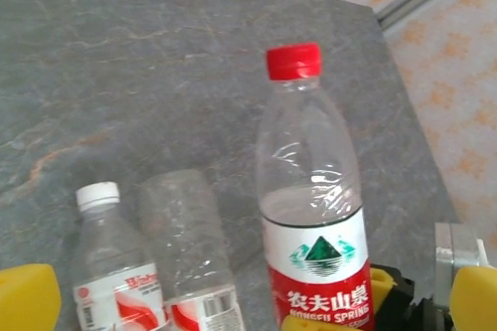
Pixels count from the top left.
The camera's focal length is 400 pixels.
Would light from a torch held at the white-capped bottle at (x=116, y=284) have to travel left or right across the picture to reach the red-capped bottle at (x=308, y=183)? Return JSON. Answer: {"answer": "right"}
After turning the picture upside down, would the white-capped bottle at (x=116, y=284) end up nearer the bottom edge than the red-capped bottle at (x=308, y=183)? Return JSON. Answer: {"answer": "no"}
A point one quarter of the way from the white-capped bottle at (x=116, y=284) toward the red-capped bottle at (x=308, y=183) lies on which side of the white-capped bottle at (x=116, y=284), left or right? Return JSON. Answer: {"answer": "right"}
